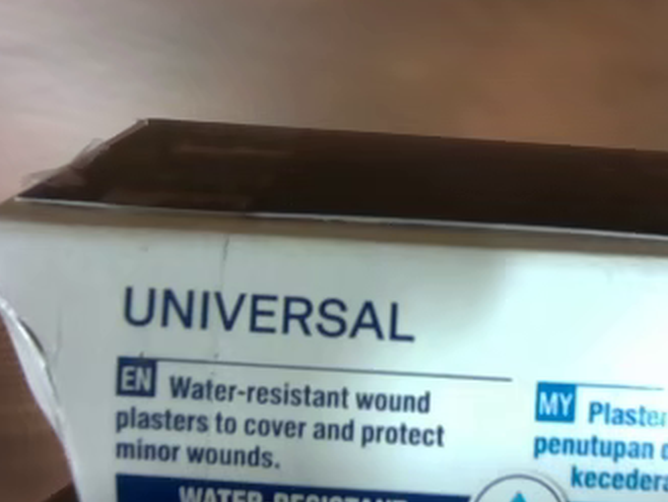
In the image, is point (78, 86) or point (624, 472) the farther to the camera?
point (78, 86)

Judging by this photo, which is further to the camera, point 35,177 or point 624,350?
point 35,177

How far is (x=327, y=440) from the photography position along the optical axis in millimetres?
56

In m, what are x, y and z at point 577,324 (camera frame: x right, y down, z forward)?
(0.019, 0.006, 0.050)

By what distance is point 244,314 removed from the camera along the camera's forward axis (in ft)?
0.18

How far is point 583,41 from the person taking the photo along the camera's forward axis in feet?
0.51

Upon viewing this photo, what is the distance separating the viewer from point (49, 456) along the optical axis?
0.24 metres

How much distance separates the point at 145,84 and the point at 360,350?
162 mm

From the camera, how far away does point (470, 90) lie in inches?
6.59

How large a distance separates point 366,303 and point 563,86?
0.424ft

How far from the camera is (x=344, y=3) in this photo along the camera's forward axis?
0.17 m

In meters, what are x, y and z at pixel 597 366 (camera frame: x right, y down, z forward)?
(0.021, 0.009, 0.050)

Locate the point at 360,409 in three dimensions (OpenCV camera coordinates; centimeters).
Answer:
(0.2, 1.3, 5.5)

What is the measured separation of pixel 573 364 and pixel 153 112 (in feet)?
0.56

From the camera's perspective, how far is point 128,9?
7.48 inches

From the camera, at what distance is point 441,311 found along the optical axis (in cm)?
5.2

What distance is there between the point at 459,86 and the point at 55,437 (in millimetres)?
178

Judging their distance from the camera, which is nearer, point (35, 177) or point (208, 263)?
point (208, 263)

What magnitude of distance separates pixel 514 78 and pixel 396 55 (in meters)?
0.03

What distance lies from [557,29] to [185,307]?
0.14m

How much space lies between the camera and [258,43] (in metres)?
0.18
